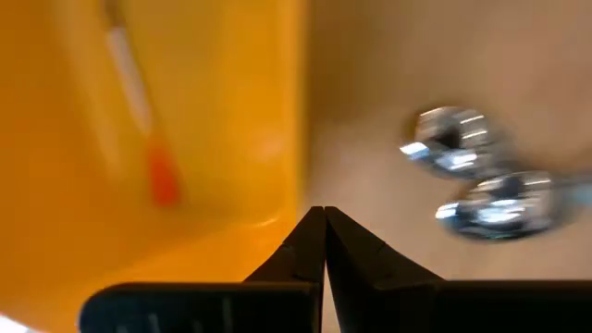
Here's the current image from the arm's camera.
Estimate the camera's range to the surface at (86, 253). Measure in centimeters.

Its depth is about 16.8 centimeters.

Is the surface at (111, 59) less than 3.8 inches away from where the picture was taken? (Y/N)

N

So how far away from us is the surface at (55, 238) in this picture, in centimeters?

16.1 centimeters.

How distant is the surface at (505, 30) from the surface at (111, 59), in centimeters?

My estimate is 17.8 centimeters.

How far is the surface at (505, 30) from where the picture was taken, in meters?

The depth is 0.114 meters.

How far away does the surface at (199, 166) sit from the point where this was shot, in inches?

Roughly 6.6 inches.

